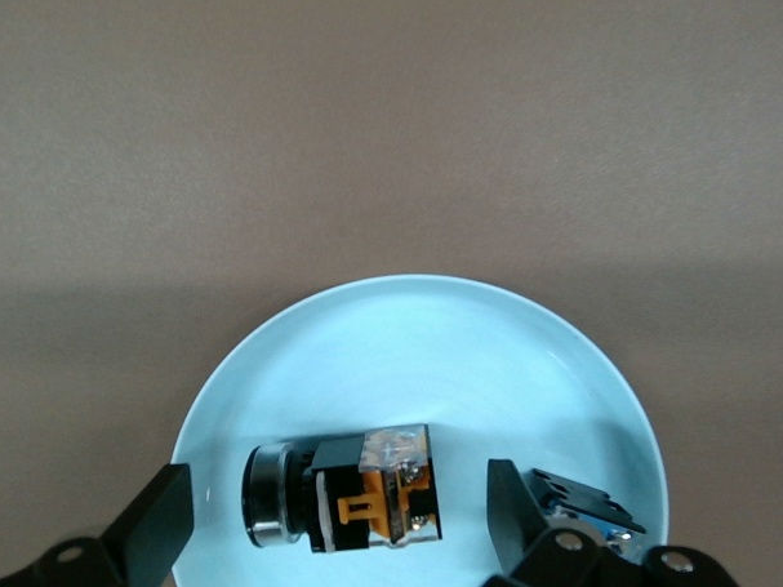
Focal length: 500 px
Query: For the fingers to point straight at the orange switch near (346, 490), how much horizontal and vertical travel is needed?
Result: right: 0.001 metres, then down: 0.008 metres
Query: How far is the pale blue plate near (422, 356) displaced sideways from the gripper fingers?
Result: right: 0.029 metres
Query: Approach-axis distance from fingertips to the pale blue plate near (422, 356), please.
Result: around 0.034 metres
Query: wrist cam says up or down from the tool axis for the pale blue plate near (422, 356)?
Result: up
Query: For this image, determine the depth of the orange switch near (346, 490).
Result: around 0.168 metres
